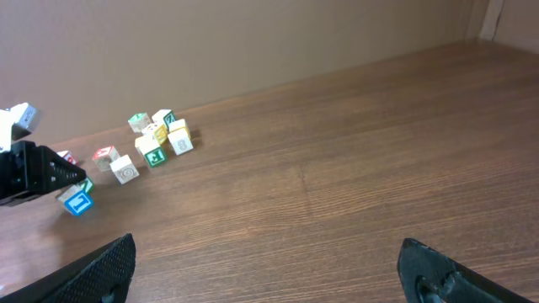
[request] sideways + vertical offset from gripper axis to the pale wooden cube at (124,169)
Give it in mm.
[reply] 224 left, then 131 down
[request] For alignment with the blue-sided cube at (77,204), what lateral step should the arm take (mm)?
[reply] 272 left
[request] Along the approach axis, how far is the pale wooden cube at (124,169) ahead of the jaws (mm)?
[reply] 300
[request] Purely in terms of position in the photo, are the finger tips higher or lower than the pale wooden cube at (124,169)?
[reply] lower
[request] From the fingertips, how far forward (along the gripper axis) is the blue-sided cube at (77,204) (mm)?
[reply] 247
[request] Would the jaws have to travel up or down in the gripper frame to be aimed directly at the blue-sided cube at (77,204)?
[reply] down
